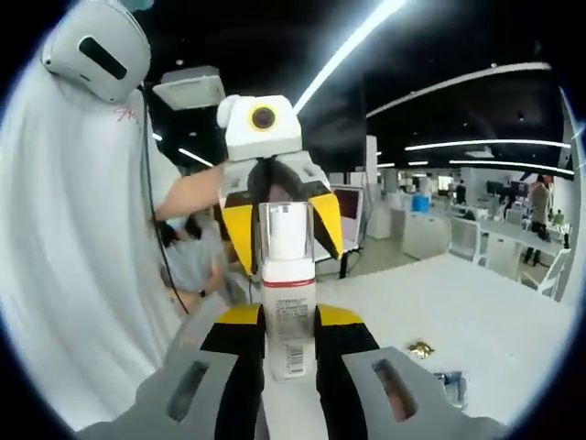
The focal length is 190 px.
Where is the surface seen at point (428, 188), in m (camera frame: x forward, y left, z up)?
(3.139, -2.785, 0.646)

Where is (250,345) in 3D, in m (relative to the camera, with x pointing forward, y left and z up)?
(0.069, 0.017, -0.053)

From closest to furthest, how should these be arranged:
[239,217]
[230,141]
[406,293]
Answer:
[239,217]
[230,141]
[406,293]

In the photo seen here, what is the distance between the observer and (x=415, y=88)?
2039mm

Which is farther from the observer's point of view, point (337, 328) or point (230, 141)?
point (230, 141)

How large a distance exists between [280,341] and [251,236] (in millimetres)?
66

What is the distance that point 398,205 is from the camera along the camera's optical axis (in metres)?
3.111

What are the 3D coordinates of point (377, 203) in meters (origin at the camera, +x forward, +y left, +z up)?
(3.749, -1.819, 0.346)

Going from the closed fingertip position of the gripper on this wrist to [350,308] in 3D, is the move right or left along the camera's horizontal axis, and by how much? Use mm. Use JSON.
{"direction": "right", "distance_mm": 184}

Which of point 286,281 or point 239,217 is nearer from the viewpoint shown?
point 286,281

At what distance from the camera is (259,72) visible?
213.4 cm

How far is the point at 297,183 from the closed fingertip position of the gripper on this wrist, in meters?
0.091

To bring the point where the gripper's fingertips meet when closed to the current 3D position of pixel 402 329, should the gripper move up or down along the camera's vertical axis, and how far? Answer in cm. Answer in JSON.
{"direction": "down", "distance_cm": 25.5}

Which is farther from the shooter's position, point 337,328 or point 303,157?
point 303,157

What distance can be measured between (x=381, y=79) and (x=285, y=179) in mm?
3190

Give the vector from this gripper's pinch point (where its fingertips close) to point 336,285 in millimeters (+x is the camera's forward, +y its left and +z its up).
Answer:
(594, -171, -201)

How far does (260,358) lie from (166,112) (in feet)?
13.748

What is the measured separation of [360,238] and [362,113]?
0.490 metres

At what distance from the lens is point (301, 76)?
222.3 centimetres

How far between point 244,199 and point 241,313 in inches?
3.10

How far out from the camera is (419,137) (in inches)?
155.16

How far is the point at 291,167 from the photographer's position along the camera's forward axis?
0.177 meters

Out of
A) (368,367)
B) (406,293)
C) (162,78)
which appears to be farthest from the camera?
(162,78)

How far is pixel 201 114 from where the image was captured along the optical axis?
10.297 ft

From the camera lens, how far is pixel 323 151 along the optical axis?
77.0cm

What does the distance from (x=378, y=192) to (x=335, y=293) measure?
13.957 ft

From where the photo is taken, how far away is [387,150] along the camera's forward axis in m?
5.021
